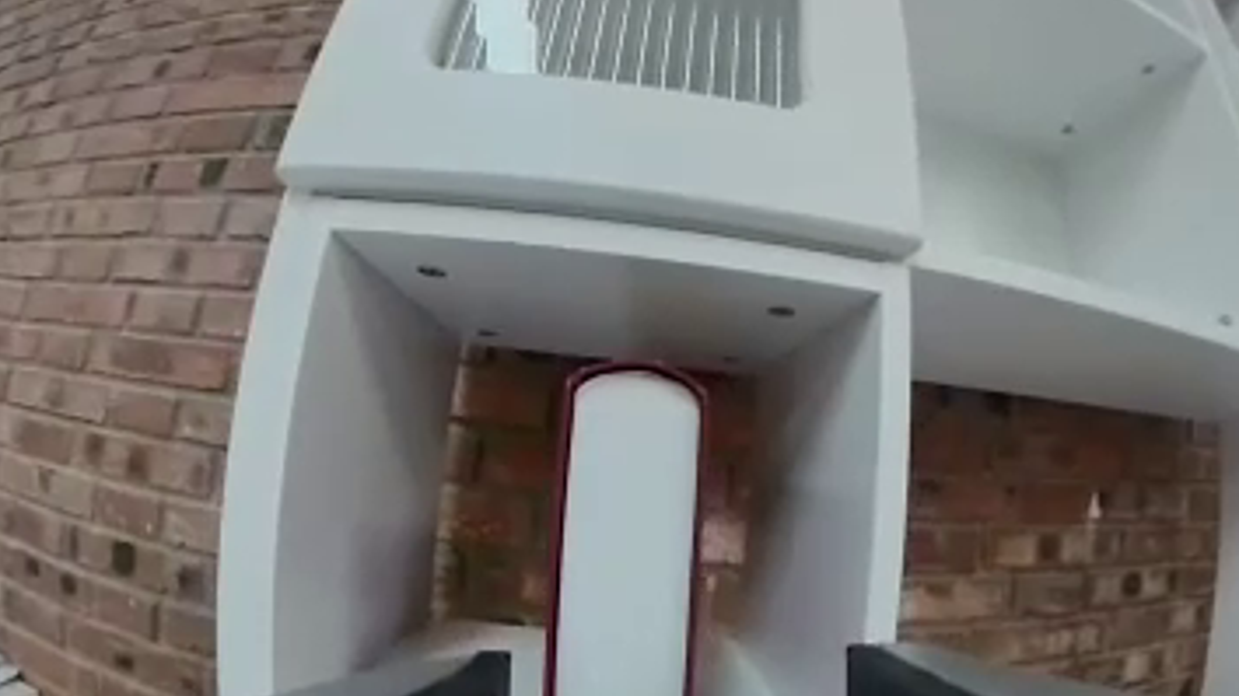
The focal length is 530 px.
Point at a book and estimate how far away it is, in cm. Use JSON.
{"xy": [624, 578], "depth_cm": 17.5}
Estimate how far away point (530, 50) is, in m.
0.222
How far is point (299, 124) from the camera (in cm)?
19.6
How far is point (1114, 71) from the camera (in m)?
0.407
